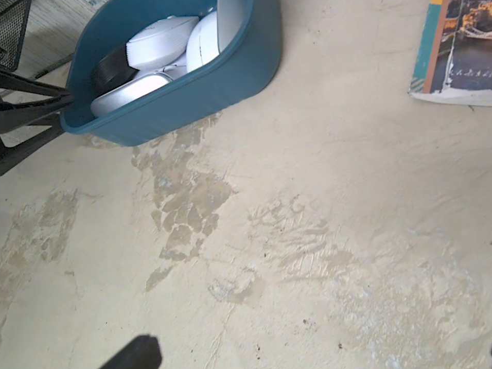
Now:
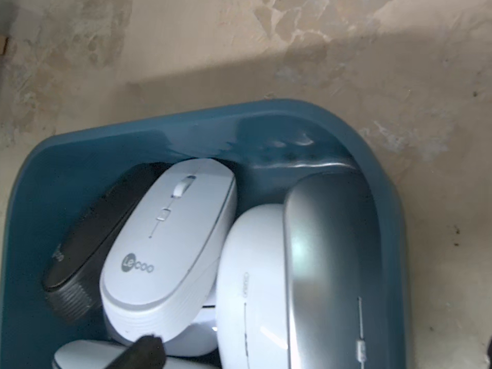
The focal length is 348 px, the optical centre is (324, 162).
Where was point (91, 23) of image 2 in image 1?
[47, 229]
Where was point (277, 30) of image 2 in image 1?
[164, 224]
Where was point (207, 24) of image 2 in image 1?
[123, 224]
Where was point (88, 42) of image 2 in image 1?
[42, 244]
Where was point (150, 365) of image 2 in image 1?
on the gripper
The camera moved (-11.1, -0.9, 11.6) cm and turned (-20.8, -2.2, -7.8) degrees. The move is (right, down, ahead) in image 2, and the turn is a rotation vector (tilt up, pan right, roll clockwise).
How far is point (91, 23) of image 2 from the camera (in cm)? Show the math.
In image 1: (47, 229)
Lens distortion: small, but non-square pixels can throw off triangulation
Depth by eye ≈ 31.6 cm
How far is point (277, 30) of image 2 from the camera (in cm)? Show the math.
In image 1: (164, 224)
Lens distortion: small, but non-square pixels can throw off triangulation
Depth by eye ≈ 22.2 cm
